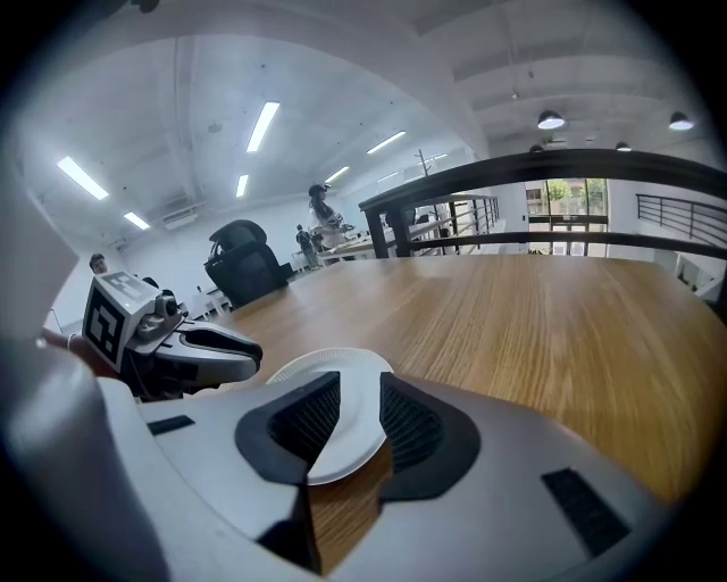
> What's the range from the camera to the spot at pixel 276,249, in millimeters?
5783 mm
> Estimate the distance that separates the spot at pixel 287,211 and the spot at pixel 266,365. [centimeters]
677.1 cm
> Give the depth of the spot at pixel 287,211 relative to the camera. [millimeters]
5785 mm
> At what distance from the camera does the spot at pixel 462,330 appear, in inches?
7.8 in
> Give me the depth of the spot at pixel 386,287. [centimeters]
40.4 cm
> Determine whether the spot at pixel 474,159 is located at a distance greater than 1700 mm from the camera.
yes
